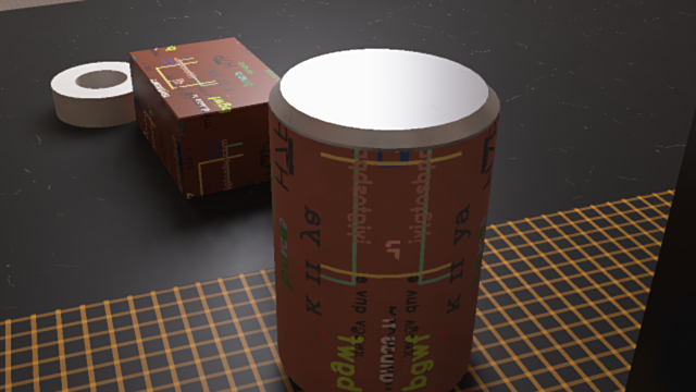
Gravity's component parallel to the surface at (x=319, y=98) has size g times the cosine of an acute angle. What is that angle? 90°
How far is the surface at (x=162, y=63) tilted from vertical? 90°
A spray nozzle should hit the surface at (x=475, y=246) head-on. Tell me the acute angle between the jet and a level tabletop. 1°
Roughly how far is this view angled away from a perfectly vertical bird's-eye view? 60°
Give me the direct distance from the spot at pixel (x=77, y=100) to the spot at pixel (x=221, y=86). 4.2 in
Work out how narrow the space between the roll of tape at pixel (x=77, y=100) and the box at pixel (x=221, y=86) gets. 0.2 in
